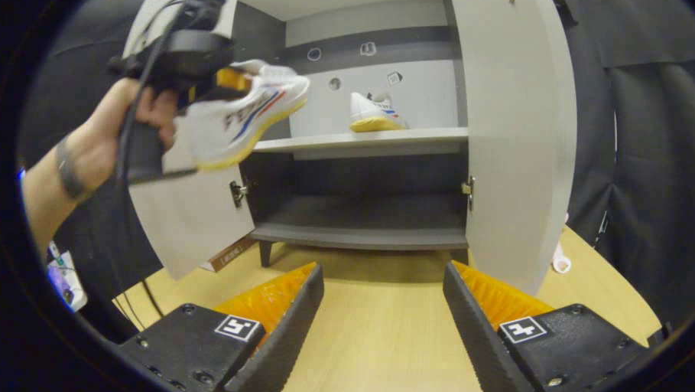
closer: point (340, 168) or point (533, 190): point (533, 190)
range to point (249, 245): 68.9 cm
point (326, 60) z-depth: 62.1 cm
